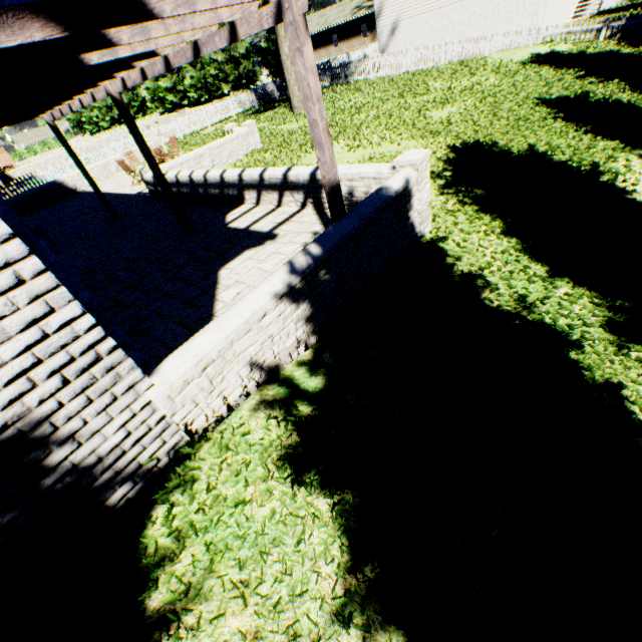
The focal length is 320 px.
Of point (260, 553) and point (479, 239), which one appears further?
point (479, 239)

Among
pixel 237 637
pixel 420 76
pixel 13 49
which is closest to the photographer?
pixel 237 637

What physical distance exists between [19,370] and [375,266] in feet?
13.5

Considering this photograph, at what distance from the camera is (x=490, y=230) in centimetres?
624

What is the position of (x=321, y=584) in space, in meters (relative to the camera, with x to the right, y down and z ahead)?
(0.00, 1.94, 2.37)

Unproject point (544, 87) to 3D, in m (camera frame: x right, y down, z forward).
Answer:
(8.34, -8.72, 12.00)

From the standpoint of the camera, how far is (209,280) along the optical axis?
18.9 ft

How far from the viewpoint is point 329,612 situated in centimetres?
231

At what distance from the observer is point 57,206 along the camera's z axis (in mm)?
15633

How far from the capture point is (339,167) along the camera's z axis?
6062 mm

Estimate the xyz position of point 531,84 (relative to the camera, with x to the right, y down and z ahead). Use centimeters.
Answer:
(813, -914, 1241)

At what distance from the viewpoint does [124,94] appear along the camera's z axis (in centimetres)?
4569

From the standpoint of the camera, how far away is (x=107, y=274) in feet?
23.6

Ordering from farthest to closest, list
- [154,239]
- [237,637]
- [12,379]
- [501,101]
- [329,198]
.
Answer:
[501,101]
[154,239]
[329,198]
[237,637]
[12,379]

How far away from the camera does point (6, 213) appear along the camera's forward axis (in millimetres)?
2189

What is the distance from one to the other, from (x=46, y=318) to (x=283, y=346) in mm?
2194

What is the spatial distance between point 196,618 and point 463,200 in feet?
26.0

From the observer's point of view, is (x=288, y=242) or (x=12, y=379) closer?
(x=12, y=379)

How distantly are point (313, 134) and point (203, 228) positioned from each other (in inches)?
197

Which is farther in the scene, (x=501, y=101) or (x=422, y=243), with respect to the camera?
(x=501, y=101)

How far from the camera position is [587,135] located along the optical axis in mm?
8625

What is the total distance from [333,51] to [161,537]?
200 feet

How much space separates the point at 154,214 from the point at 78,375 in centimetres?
926
